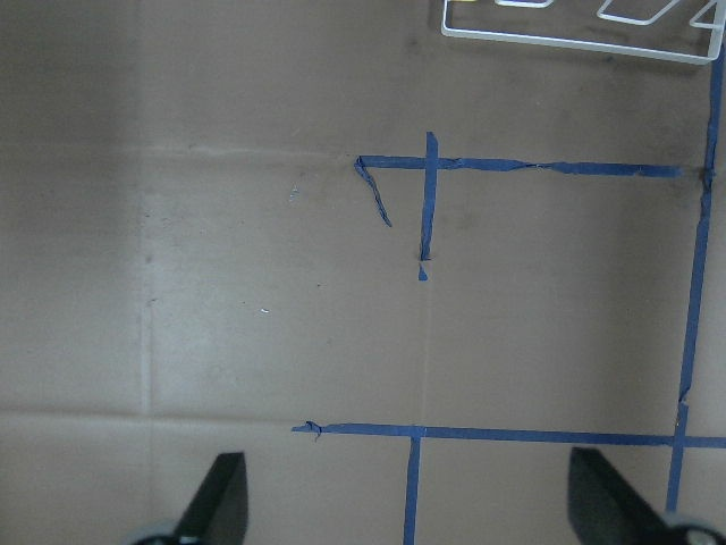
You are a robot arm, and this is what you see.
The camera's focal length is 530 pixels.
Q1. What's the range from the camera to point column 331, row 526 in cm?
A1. About 49.3 centimetres from the camera.

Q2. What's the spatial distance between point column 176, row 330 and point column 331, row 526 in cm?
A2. approx 23.2 centimetres

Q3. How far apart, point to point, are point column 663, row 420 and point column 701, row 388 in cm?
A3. It comes to 4.4 centimetres.

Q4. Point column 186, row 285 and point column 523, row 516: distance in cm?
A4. Estimated: 37.4 centimetres.

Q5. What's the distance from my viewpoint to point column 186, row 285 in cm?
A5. About 46.9 centimetres.

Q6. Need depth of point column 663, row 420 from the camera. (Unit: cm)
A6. Roughly 47.8 centimetres from the viewpoint.

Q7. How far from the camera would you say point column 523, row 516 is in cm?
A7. The camera is 49.0 centimetres from point column 523, row 516.

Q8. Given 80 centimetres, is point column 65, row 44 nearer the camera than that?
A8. Yes

